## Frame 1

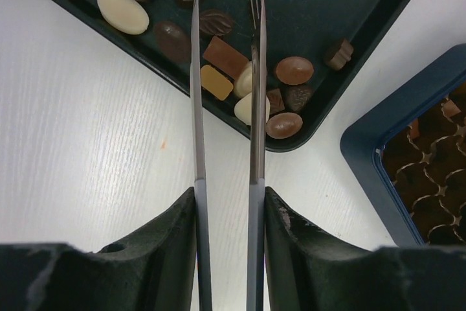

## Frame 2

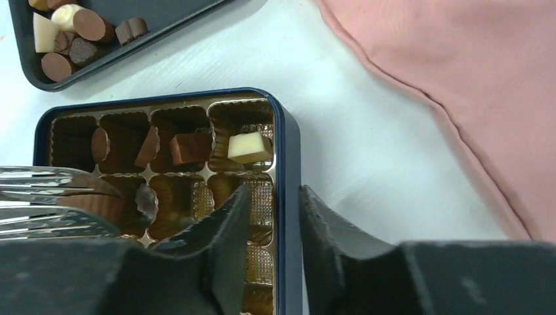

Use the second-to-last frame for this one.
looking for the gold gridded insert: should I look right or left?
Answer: right
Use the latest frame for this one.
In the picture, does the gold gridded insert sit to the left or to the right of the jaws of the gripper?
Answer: left
